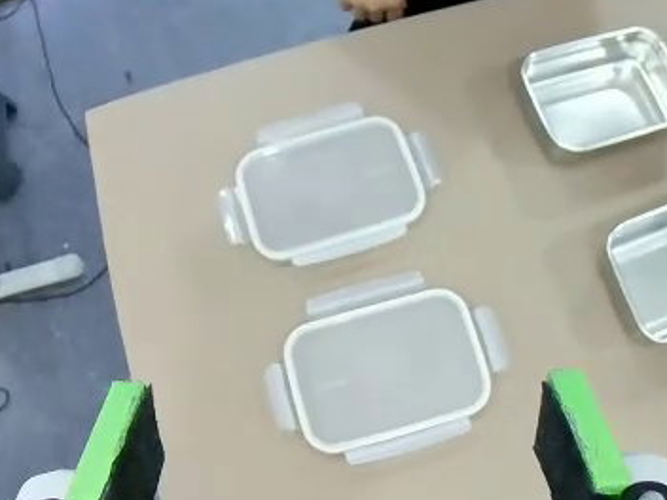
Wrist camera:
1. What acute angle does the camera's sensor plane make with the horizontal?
Approximately 18°
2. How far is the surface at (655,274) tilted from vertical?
Approximately 88°
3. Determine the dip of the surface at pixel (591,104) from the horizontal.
Approximately 2°
